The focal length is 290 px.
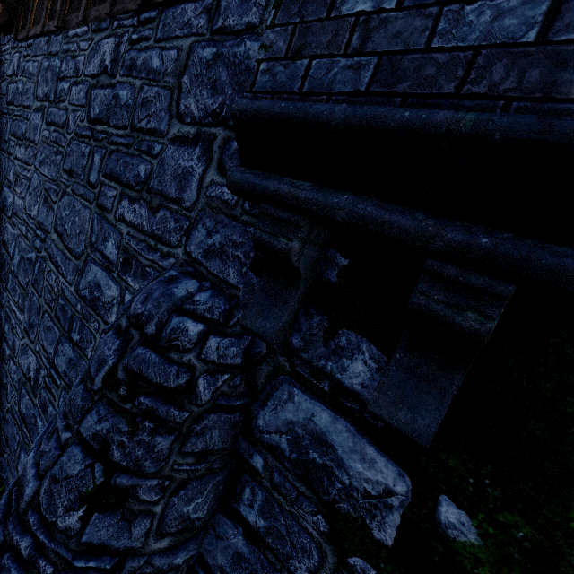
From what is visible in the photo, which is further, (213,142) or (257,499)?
(213,142)

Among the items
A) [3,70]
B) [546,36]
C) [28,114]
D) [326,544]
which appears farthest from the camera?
[3,70]

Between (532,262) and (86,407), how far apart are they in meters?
2.72

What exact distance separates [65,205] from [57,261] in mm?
878

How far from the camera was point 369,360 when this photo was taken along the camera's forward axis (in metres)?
1.74

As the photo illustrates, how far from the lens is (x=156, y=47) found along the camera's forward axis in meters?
3.31

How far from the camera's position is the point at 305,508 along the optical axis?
1.91m

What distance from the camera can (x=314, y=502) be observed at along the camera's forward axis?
6.15 feet

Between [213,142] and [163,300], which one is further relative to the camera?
[213,142]

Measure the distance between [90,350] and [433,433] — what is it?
4.03m

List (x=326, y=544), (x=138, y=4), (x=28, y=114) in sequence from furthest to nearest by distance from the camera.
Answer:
(x=28, y=114)
(x=138, y=4)
(x=326, y=544)

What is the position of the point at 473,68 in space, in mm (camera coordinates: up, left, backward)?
(844, -719, -1109)

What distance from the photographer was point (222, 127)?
2.60 m

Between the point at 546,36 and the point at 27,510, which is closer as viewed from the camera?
the point at 546,36

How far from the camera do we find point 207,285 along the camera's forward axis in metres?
2.48

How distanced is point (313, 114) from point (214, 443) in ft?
7.27

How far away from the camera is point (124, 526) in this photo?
1912 millimetres

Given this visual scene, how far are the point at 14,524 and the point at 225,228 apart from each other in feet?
8.49

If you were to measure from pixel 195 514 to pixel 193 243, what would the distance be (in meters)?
2.19

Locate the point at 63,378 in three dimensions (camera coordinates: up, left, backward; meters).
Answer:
(-1.32, 3.21, -4.12)

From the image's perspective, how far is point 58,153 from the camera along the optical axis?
479 cm

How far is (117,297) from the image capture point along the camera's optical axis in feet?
11.2

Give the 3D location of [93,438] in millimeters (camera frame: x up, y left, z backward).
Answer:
(-1038, 1328, -1972)
